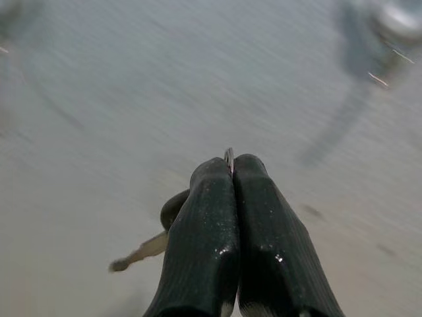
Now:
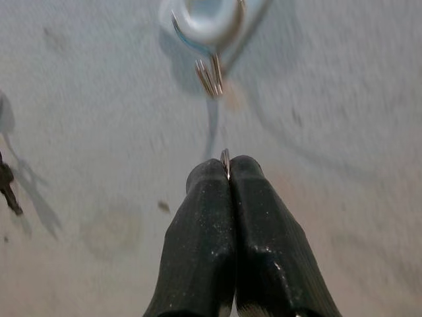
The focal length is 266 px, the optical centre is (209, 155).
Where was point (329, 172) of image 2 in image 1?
[146, 154]
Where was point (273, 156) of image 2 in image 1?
[123, 139]
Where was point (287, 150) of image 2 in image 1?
[130, 138]
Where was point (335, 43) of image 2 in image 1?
[158, 94]
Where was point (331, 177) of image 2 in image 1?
[147, 157]
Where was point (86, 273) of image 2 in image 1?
out of view
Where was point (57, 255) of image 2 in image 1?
out of view
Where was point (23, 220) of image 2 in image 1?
out of view
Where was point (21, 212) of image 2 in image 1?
out of view
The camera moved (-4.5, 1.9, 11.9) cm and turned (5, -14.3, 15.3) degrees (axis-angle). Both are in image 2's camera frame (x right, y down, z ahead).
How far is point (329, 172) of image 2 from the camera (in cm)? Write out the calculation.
Same point in image 1: (146, 154)
Lens distortion: small
With the camera's turn undone = (146, 154) rotated by (-5, 14.3, -15.3) degrees = (218, 184)
Shift in x = 218 - 329 = -111 px
Pixels from centre = 218 - 209 = 9 px
Depth = (focal length * move right - pixels from centre * move ahead) / shift = (266 * (-4.5) - 9 * 11.9) / (-111) = (-1197 - 107.1) / (-111) = -1304.1 / (-111) = 11.7 cm
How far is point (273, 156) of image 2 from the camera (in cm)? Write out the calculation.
Same point in image 1: (123, 139)
Lens distortion: small
With the camera's turn undone = (123, 139) rotated by (-5, 14.3, -15.3) degrees = (193, 176)
Shift in x = 193 - 273 = -80 px
Pixels from centre = 193 - 209 = -16 px
Depth = (focal length * move right - pixels from centre * move ahead) / shift = (266 * (-4.5) - (-16) * 11.9) / (-80) = (-1197 - (-190.4)) / (-80) = -1006.6 / (-80) = 12.6 cm
